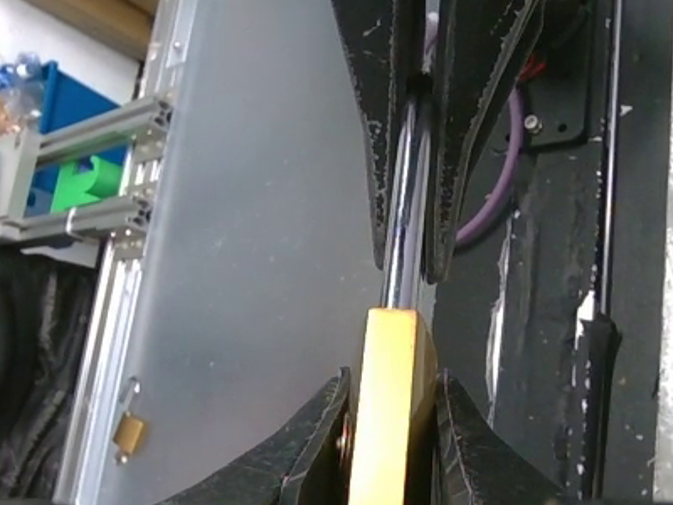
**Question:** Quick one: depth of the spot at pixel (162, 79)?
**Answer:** Approximately 83 cm

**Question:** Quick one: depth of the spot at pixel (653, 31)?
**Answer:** Approximately 43 cm

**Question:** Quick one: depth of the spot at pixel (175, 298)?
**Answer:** Approximately 68 cm

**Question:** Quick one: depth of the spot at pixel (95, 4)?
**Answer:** Approximately 229 cm

